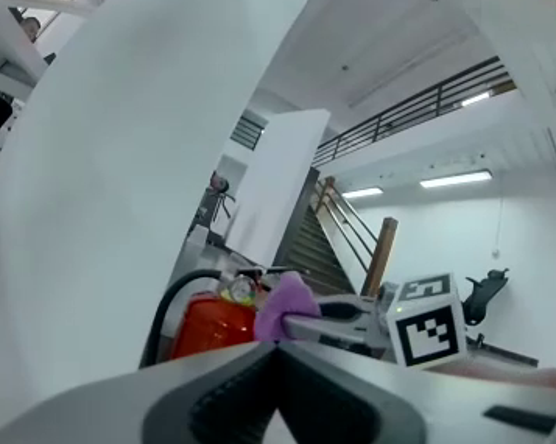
the surface at (404, 42) distance from lens: 3.155 metres
the surface at (259, 10) distance from lens: 0.231 metres
the surface at (136, 184) distance from lens: 0.194 metres
the surface at (242, 281) distance from lens: 0.304 metres
the surface at (397, 335) distance from lens: 0.185 metres
the surface at (122, 309) distance from lens: 0.188 metres
Distance (the surface at (310, 139), the surface at (122, 309)): 2.673 metres
the surface at (310, 139) depth estimate: 2.600 metres
